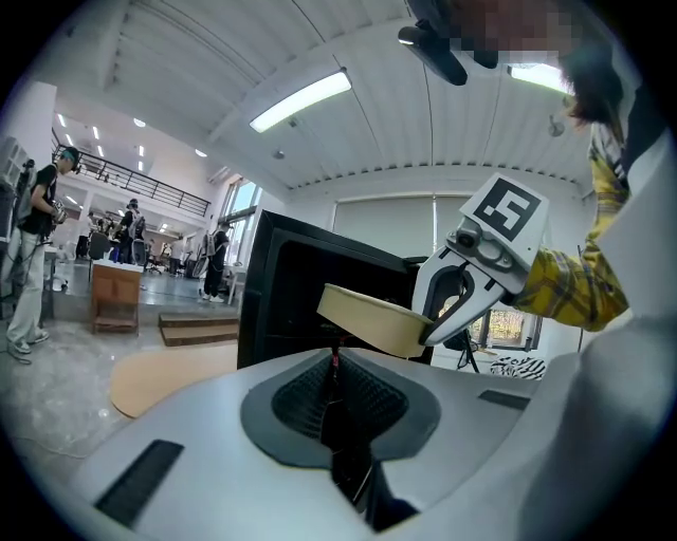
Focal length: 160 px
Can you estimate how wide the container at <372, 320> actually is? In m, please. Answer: approx. 0.045 metres
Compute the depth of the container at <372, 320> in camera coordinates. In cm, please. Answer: approx. 15.2 centimetres
